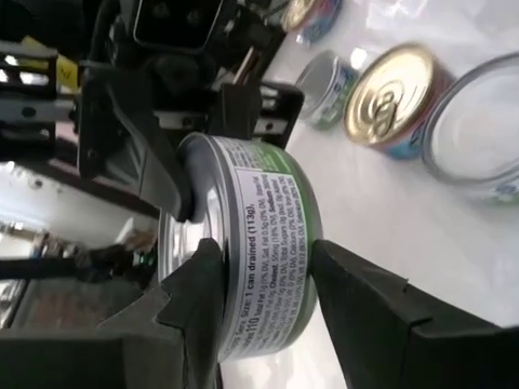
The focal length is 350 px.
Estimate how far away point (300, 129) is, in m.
0.468
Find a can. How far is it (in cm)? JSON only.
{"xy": [254, 205], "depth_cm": 10.2}
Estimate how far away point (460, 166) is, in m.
0.212
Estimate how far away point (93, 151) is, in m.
0.173
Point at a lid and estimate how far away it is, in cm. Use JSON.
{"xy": [502, 120], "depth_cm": 19.9}
